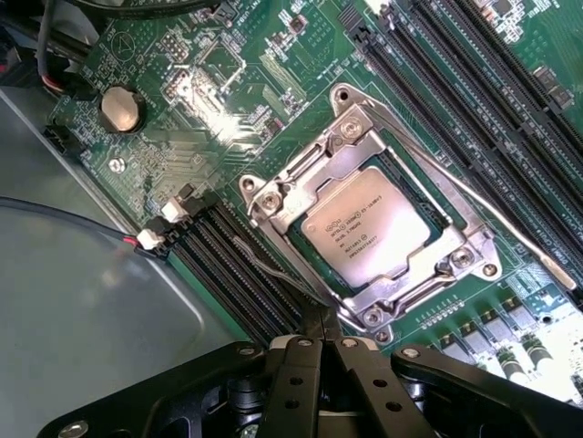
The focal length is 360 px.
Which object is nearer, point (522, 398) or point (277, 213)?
point (522, 398)

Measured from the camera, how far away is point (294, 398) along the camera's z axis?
0.08 metres

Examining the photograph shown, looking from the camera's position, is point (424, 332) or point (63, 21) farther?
point (63, 21)

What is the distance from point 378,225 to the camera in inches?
5.92

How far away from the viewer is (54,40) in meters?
0.18

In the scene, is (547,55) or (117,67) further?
(117,67)

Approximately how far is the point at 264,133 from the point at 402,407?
0.12 m

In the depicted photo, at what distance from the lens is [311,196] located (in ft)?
0.51

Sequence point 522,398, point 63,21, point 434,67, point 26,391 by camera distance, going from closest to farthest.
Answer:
1. point 522,398
2. point 26,391
3. point 434,67
4. point 63,21

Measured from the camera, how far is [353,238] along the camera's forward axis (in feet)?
0.51

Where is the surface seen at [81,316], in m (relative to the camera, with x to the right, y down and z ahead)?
(-0.082, 0.036, 0.139)

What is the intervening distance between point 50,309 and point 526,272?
0.618ft

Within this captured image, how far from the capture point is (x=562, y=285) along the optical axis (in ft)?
0.47

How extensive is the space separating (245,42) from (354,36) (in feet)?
0.16

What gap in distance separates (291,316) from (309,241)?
42 mm

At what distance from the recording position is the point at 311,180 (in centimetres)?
15.3

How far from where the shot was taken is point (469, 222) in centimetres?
14.6

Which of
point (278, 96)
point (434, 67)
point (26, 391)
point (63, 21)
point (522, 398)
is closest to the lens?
point (522, 398)

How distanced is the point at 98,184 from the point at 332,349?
0.15 m

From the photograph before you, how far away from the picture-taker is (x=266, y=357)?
0.11 metres

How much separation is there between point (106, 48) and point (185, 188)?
75 millimetres

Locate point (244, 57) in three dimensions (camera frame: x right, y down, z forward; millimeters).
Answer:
(-20, -71, 153)

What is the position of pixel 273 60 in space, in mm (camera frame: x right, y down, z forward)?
(-7, -68, 150)
